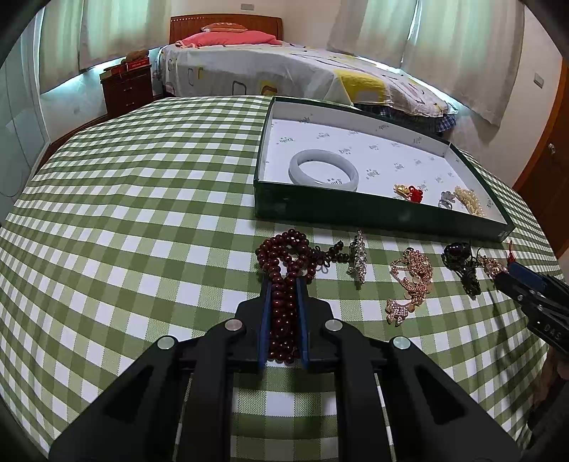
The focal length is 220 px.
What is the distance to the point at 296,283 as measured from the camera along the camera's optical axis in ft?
0.362

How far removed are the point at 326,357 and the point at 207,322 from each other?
0.242 feet

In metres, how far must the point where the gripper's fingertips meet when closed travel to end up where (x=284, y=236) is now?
0.035

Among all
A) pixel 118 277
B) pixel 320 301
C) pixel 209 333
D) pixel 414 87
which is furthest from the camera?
pixel 414 87

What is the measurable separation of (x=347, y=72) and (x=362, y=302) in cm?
54.3

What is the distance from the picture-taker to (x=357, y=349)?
64 millimetres

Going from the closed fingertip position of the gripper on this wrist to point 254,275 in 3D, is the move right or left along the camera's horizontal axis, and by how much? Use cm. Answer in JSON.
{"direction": "left", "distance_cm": 1.9}

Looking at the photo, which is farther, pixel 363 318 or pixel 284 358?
pixel 363 318

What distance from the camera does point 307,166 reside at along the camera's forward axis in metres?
0.216

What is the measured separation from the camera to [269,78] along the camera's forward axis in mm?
540

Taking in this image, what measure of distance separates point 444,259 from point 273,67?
0.636 meters

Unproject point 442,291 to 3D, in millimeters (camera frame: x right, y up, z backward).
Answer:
(129, -51, -139)

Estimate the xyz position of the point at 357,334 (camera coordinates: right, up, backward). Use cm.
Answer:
(2.7, -3.9, -7.1)

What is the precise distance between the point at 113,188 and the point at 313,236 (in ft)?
0.655

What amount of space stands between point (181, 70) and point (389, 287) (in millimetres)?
1536

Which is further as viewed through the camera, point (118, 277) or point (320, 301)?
point (118, 277)

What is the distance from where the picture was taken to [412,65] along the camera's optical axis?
111.7 cm

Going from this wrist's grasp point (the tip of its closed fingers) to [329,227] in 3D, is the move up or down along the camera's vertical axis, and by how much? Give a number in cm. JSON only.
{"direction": "up", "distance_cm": 3.6}

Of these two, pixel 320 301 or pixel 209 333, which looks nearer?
pixel 209 333

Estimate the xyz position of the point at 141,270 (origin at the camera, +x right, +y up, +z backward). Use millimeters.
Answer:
(-96, -28, -122)

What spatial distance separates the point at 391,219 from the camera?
16.1 centimetres

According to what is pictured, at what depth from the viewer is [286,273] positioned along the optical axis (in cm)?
13.3

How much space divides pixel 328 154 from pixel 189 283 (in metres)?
0.184

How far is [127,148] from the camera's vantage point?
219 mm

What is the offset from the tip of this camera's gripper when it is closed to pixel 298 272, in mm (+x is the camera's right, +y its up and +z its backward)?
(9, 8, -4)

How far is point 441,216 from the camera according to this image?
0.508 feet

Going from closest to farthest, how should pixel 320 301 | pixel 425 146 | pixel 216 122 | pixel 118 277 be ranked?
1. pixel 320 301
2. pixel 118 277
3. pixel 216 122
4. pixel 425 146
